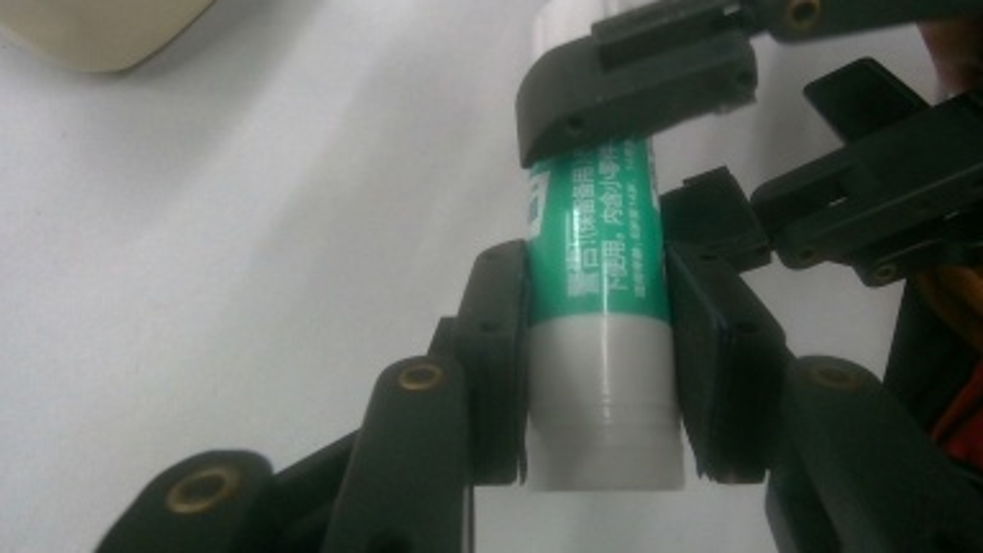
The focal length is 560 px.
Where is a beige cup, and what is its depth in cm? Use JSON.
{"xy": [101, 3], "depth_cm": 14.4}
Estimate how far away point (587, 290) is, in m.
0.079
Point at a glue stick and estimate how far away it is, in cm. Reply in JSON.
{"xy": [605, 446], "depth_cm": 7.2}
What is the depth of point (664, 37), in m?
0.100
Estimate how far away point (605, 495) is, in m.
0.167
